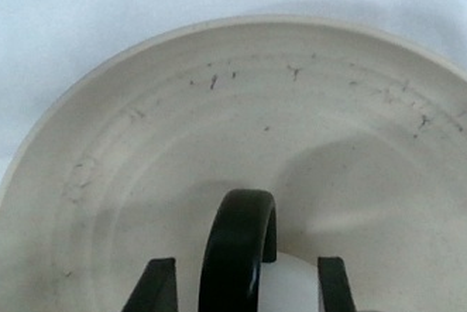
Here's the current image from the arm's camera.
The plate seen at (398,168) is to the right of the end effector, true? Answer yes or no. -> Yes
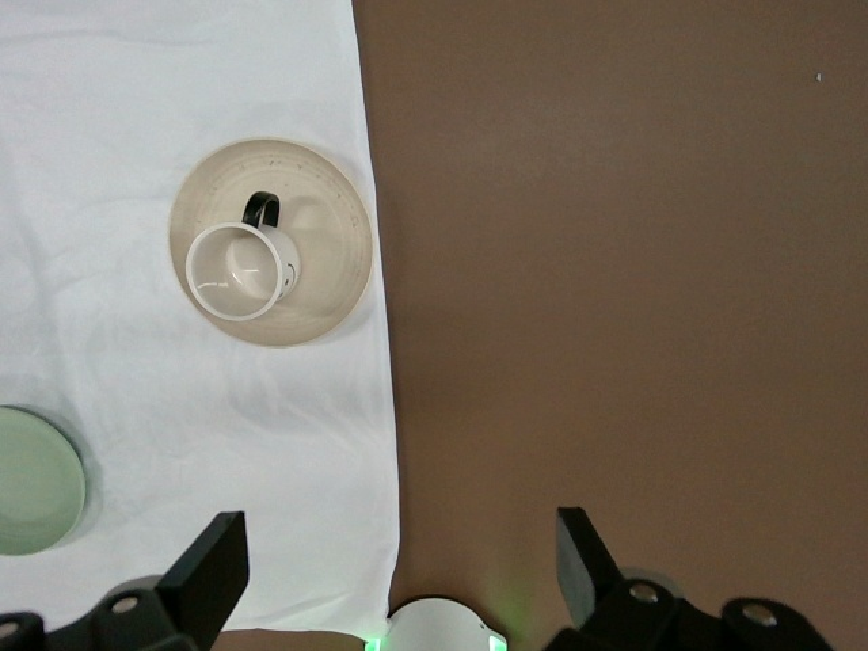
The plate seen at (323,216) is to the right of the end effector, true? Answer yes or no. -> No
